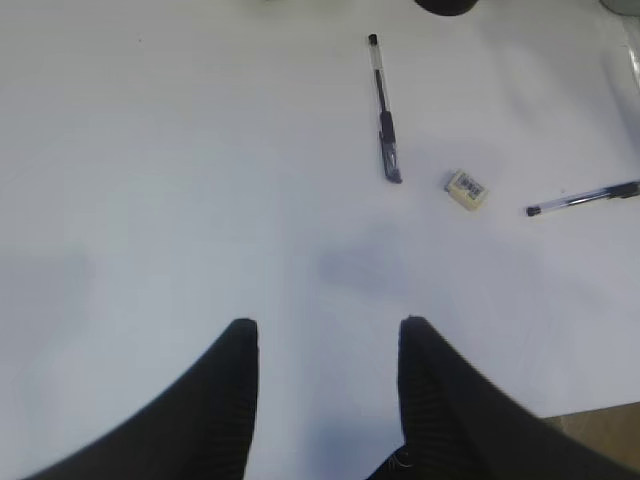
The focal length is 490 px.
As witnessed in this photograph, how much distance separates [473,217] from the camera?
429 mm

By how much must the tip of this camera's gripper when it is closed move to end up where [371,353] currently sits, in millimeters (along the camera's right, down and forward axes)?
(37, 68, 259)

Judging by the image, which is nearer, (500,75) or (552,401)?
(552,401)

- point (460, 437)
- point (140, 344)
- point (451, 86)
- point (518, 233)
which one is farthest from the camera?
point (451, 86)

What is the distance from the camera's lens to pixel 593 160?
0.468m

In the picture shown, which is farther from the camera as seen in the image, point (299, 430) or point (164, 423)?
point (299, 430)

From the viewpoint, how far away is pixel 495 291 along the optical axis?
1.352 ft

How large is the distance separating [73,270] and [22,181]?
0.081 m

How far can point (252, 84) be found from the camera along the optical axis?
43.2 centimetres

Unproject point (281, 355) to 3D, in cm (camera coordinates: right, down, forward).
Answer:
(-2.9, 9.9, 36.8)

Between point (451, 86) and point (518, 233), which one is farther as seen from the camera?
point (451, 86)

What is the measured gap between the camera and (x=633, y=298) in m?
0.431

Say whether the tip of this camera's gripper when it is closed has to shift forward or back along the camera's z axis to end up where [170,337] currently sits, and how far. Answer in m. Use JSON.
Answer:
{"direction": "forward", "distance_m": 0.239}

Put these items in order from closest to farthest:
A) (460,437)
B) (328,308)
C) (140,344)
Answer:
1. (460,437)
2. (140,344)
3. (328,308)

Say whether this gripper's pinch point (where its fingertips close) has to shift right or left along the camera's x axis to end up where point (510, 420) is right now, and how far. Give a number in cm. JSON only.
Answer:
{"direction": "right", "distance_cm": 2.7}

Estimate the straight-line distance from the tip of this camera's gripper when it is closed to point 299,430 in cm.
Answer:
26.3

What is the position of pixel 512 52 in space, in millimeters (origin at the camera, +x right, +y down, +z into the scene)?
(190, -169, 490)

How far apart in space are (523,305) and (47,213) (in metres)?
0.383

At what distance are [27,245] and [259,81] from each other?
0.225m

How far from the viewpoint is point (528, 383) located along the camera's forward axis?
39.3 centimetres

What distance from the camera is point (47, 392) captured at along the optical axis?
33.6 centimetres

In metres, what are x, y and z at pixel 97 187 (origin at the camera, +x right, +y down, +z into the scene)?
(-0.172, -0.028, 0.383)

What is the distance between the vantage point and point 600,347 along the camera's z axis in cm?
41.3

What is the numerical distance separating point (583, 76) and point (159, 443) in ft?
1.784

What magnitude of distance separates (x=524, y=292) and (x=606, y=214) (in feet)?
0.383

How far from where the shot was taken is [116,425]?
0.337 metres

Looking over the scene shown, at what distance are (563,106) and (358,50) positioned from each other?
0.207m
